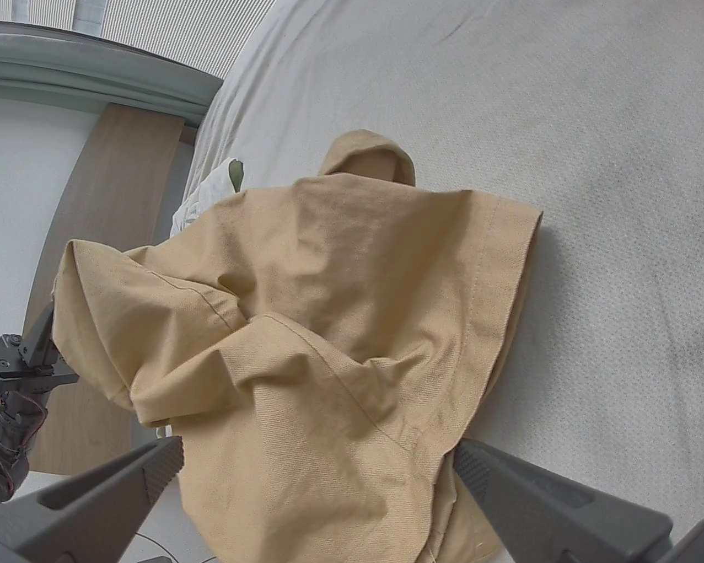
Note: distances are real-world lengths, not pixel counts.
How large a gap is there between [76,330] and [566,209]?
28.3 cm

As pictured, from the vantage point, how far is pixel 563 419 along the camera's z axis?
9.2 centimetres

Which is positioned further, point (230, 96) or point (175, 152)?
point (175, 152)

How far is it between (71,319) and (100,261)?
0.048 meters

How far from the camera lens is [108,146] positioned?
87.0cm

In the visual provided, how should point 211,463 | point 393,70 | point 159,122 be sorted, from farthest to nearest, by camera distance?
point 159,122 > point 393,70 > point 211,463

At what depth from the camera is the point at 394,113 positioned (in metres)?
0.195

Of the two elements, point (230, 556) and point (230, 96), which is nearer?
point (230, 556)

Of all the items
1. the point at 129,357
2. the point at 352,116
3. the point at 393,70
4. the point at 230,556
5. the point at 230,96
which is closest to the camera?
the point at 230,556

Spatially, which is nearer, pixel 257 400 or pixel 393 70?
pixel 257 400

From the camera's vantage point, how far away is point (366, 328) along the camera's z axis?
0.132 metres

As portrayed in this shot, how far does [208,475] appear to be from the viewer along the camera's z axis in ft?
0.359

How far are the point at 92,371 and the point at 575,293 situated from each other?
0.897 feet

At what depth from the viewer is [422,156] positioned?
0.562 feet

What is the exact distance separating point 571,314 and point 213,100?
4.629 ft

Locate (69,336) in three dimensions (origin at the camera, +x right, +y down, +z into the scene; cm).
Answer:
(-19.2, 3.5, 13.8)

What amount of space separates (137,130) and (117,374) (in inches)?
53.09

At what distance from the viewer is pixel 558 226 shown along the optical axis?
0.108m

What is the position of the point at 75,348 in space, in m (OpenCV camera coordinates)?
(-0.188, 0.044, 0.139)

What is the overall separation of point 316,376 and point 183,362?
0.082m

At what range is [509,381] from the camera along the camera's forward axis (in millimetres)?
113

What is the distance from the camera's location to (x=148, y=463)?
58 millimetres

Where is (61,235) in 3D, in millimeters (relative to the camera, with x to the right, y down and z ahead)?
(-982, -178, 681)
